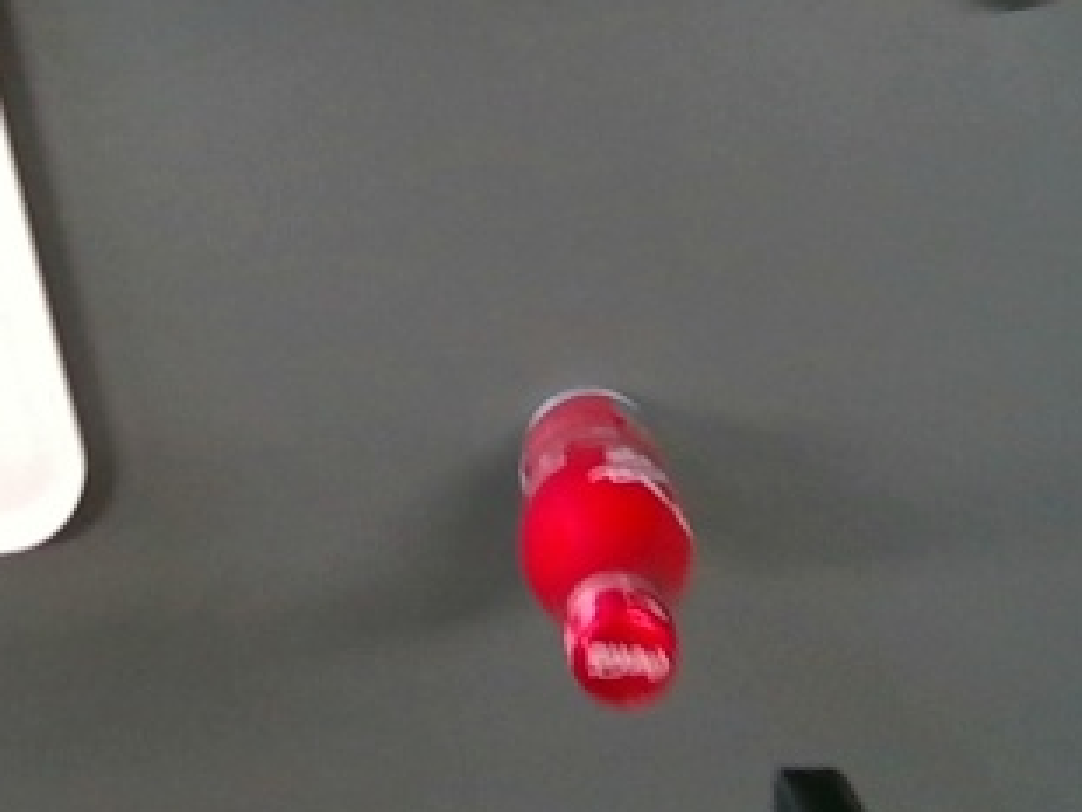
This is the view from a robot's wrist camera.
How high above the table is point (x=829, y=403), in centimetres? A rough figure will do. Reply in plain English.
Measured up from the table, point (x=829, y=403) is at 0 centimeters.
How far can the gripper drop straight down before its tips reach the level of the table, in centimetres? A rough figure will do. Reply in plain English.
To bring its tips level with the table, the hand must descend 35 centimeters.
